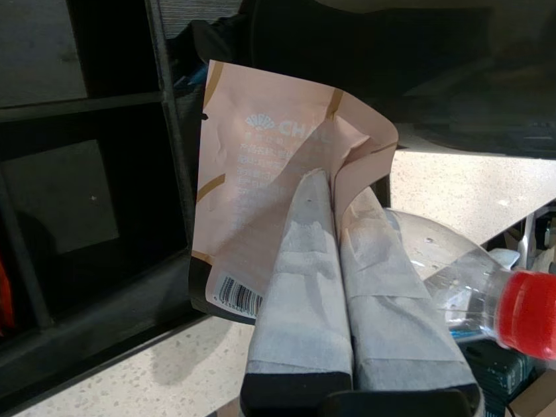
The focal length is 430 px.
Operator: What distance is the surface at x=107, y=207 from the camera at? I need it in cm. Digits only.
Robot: 24.9
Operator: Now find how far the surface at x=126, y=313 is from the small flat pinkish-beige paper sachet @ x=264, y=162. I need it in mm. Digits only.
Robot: 191
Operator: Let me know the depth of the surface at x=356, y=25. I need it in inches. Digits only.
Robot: 9.0
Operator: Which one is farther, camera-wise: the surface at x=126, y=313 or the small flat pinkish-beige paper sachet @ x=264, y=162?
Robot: surface at x=126, y=313
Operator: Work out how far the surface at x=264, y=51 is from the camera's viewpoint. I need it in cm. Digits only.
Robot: 28.0
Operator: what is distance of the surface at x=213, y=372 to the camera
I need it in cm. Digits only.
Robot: 34.6
